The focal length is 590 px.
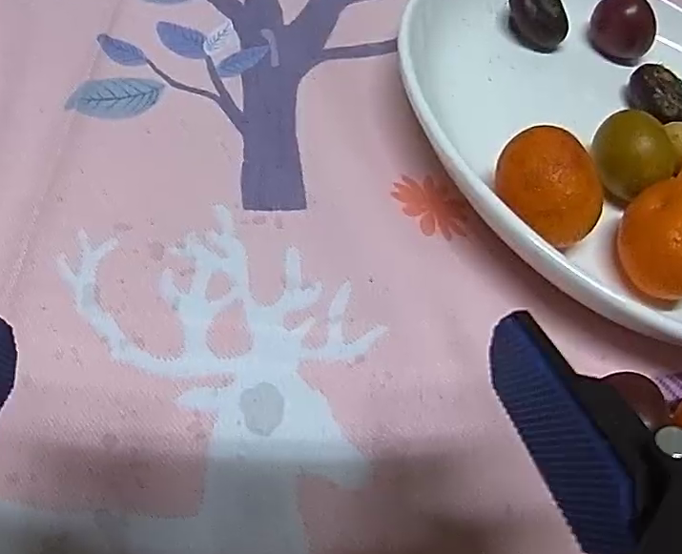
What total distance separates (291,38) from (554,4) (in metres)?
0.145

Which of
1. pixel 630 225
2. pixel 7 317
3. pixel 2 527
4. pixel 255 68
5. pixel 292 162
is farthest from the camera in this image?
pixel 255 68

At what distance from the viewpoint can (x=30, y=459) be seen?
0.150 metres

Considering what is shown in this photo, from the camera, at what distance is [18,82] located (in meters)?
0.225

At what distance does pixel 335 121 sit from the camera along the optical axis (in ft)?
0.789

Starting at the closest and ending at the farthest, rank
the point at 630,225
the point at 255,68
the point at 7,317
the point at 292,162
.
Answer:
the point at 7,317 < the point at 630,225 < the point at 292,162 < the point at 255,68

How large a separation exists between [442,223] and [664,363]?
0.105 meters

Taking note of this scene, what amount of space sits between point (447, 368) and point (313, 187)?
0.277 feet

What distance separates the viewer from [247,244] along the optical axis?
0.203 m

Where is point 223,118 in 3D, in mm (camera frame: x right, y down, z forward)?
(-49, -66, 235)

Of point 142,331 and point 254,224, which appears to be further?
point 254,224

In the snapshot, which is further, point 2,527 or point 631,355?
point 631,355

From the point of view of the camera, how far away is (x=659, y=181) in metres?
0.212

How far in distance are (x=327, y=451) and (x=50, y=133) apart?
16.4 cm

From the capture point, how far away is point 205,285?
0.192 m

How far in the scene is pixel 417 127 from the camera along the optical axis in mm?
246

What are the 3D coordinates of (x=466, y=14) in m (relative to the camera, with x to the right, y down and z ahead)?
(0.069, -0.132, 0.279)

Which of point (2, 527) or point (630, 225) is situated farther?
point (630, 225)

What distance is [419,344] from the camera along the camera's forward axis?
0.192 metres

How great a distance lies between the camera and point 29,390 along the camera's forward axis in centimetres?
16.1

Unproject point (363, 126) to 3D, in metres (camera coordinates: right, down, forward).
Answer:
(0.010, -0.063, 0.241)

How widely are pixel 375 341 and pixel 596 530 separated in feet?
0.391

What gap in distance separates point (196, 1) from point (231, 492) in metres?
0.242
